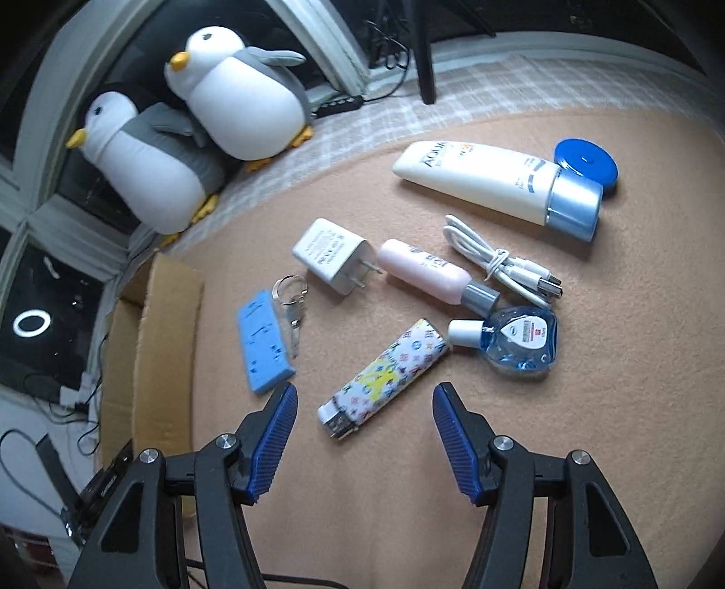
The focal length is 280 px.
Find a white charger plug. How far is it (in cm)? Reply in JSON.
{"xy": [331, 256], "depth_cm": 17.2}
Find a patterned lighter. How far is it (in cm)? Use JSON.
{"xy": [385, 378], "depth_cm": 14.5}
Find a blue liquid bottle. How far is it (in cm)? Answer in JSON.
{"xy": [516, 346], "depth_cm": 11.6}
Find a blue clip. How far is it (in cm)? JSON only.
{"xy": [265, 346], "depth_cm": 19.4}
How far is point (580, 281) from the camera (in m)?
0.122
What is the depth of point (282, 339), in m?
0.194
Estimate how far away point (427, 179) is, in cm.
17.0
